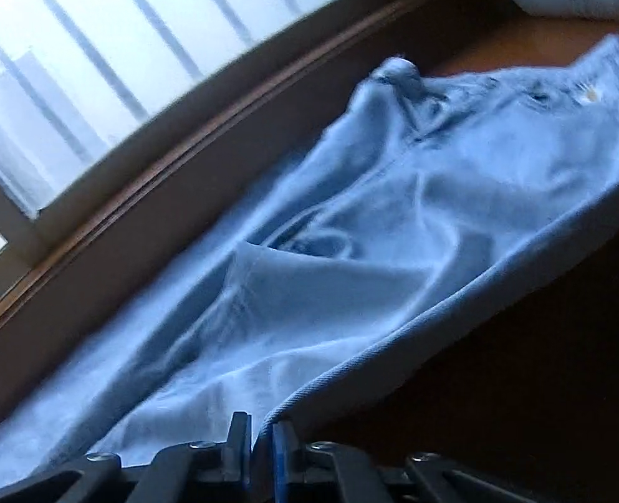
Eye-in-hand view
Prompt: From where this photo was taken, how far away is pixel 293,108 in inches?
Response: 22.5 inches or so.

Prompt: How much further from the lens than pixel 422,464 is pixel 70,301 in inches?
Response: Roughly 16.0 inches farther from the camera.

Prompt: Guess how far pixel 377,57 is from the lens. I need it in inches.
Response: Around 24.0 inches.

